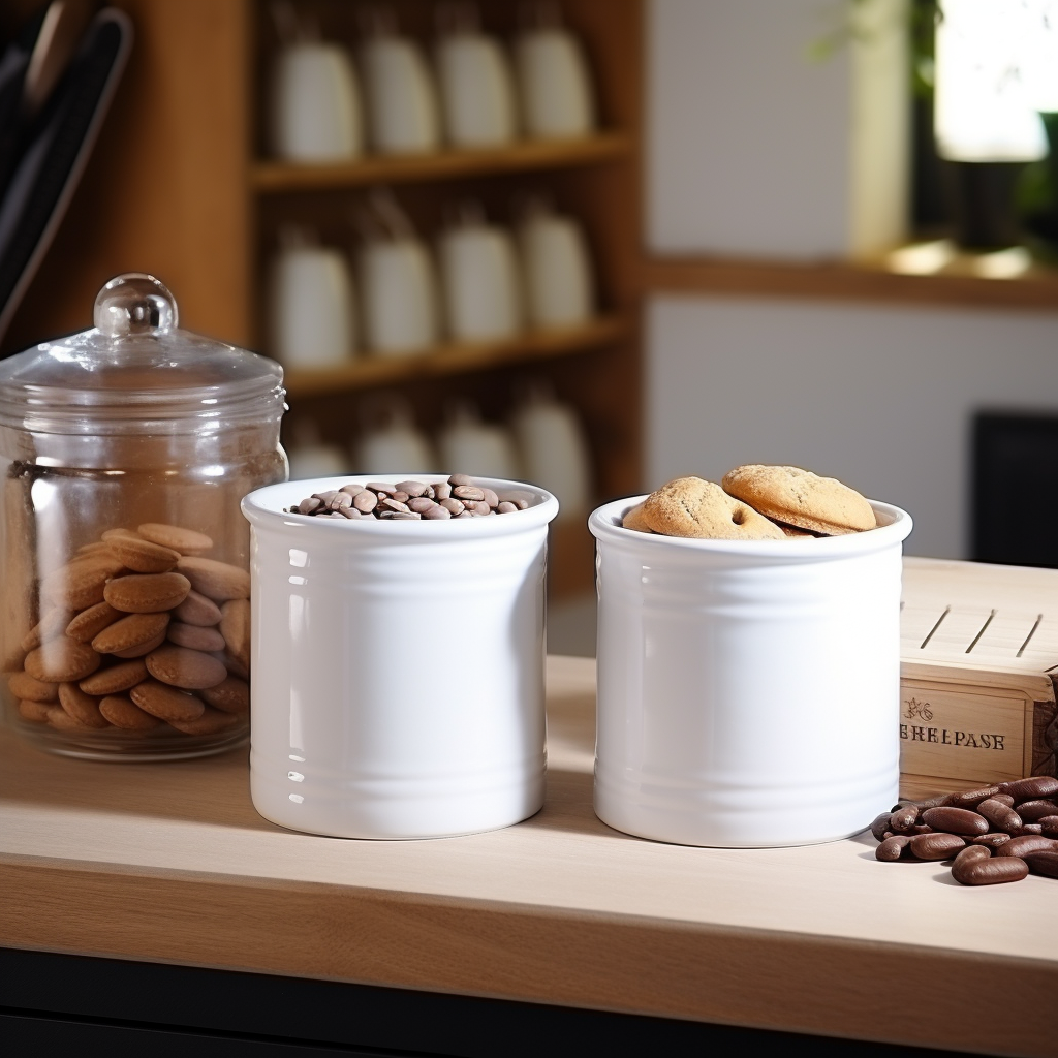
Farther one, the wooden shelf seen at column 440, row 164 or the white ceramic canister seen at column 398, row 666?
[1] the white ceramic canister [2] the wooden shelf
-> 2
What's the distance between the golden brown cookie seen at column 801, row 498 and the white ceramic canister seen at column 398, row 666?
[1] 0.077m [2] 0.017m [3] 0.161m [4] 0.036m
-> 3
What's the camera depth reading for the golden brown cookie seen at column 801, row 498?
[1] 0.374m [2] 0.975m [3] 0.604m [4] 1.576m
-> 2
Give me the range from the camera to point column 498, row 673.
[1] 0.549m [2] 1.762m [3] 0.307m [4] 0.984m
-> 4
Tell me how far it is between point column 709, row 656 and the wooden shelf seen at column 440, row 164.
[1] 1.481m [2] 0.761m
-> 1
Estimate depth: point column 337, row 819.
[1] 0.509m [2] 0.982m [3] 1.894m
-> 2
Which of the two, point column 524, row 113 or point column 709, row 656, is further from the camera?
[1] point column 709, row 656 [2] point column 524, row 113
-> 2
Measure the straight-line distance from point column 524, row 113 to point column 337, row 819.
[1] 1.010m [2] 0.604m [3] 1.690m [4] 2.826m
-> 3
